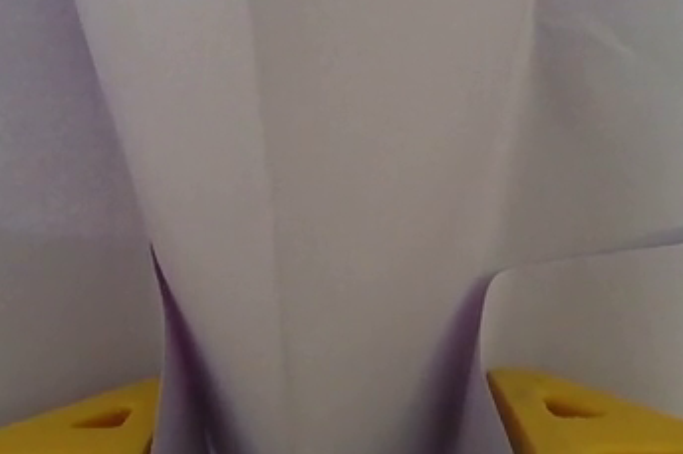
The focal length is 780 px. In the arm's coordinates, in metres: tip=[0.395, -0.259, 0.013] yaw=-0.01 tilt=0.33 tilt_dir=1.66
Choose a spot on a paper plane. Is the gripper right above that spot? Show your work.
Paper plane: at (350, 42)
Going straight down, the gripper lands at: (337, 411)
Gap right in the picture ≈ 0.003 m
Gap up in the picture ≈ 0.044 m
Picture right, in the arm's axes = (cos(yaw), sin(yaw)) = (cos(-0.01), sin(-0.01)) = (1.000, -0.010)
Picture up, in the arm's axes = (-sin(yaw), cos(yaw)) = (0.010, 1.000)
Move = gap right * picture right + gap up * picture up = 0.003 * (1.000, -0.010) + 0.044 * (0.010, 1.000) = (0.003, 0.044) m
New position = tip + move = (0.395, -0.259) + (0.003, 0.044) = (0.398, -0.215) m
Length of the move = sqrt(0.003^2 + 0.044^2) = 0.044 m
Lined up (within 0.02 m)? 0.044 >= 0.02, so no
